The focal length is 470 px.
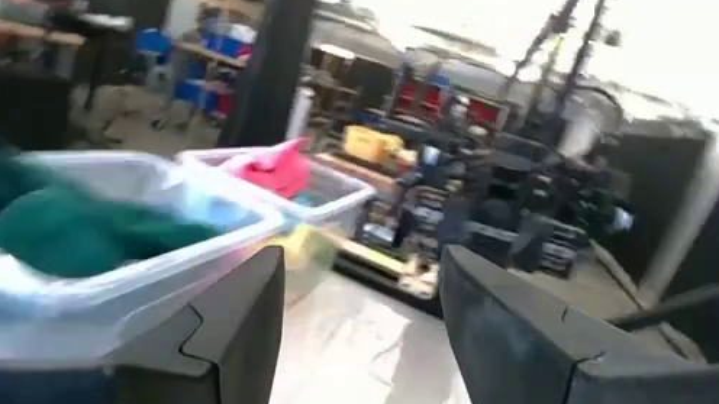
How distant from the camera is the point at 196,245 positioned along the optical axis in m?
0.323

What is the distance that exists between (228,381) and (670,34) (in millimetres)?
4791

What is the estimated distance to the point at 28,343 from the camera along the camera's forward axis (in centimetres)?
23.5

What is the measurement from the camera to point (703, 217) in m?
3.035

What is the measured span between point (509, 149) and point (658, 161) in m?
3.738

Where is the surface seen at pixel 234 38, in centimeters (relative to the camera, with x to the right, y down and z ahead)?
(-135.4, -176.4, 491.1)

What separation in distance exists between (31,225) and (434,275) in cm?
66.5

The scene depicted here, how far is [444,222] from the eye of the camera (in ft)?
1.719

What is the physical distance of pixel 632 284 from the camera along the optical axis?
354.9 centimetres

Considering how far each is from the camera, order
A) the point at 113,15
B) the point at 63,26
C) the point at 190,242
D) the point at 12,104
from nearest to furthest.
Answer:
the point at 190,242 < the point at 12,104 < the point at 63,26 < the point at 113,15

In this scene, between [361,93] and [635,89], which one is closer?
[635,89]

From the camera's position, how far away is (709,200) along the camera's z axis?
3.108 metres

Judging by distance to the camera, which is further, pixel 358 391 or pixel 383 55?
pixel 383 55

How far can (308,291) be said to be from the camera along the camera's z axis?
2.147ft

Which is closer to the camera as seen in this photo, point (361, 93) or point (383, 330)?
point (383, 330)

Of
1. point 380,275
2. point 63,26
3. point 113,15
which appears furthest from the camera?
point 113,15

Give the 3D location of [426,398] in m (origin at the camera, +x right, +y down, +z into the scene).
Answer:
(0.071, 0.212, 0.517)

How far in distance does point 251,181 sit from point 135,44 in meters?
4.671

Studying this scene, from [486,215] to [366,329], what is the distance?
0.721 feet

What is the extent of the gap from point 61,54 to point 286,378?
13.940ft

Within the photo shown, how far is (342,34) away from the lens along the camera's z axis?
476.8cm

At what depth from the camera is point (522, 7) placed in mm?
4332

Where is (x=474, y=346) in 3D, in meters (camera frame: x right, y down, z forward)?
(0.021, 0.027, 0.089)
